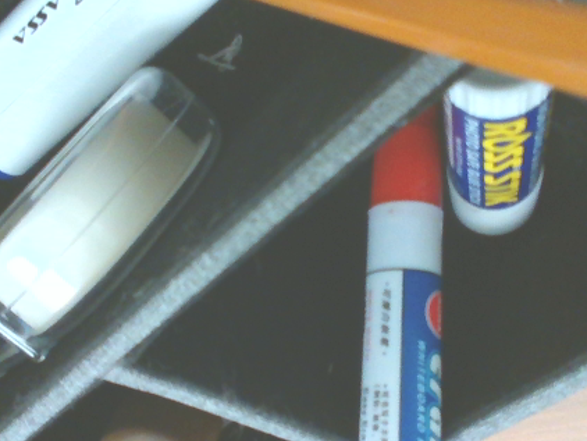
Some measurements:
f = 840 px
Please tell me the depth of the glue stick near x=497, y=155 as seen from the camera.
approx. 15.6 cm
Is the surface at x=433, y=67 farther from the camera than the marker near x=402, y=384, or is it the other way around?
the marker near x=402, y=384
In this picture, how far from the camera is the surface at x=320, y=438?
approx. 16.7 cm
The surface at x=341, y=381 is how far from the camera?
approx. 18.0 cm
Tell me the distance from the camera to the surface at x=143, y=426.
approx. 18.4 cm
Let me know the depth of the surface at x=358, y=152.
approx. 11.0 cm
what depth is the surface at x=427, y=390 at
approx. 15.3 cm
